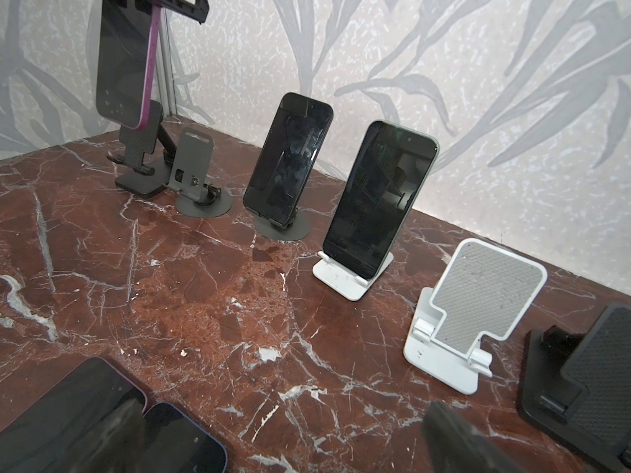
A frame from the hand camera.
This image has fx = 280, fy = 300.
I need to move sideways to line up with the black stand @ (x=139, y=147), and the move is 8.4 inches to the left.
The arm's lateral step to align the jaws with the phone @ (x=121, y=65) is 5.8 inches to the left.
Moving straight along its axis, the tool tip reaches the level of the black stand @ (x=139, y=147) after 14.6 inches.
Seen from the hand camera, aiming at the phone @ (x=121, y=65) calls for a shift up.
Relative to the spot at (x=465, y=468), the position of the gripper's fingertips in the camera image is higher.
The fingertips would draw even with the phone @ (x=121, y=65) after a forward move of 9.2 inches.
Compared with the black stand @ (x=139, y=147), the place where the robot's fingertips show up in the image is lower.
